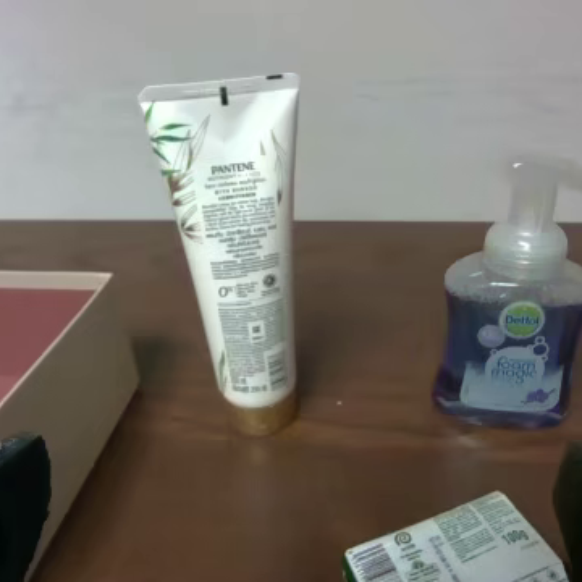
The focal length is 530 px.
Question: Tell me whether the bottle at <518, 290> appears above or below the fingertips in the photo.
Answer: In the photo, the bottle at <518, 290> is above the fingertips.

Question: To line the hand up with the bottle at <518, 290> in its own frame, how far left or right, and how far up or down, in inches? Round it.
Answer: It's 5 inches to the right and 2 inches down in the gripper's frame.

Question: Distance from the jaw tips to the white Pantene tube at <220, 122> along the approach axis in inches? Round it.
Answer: About 7 inches, forward only.

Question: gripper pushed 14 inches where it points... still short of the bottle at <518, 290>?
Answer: No

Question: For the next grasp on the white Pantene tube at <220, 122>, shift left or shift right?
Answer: left

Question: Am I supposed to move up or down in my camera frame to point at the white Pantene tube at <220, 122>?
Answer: Needs to go up.

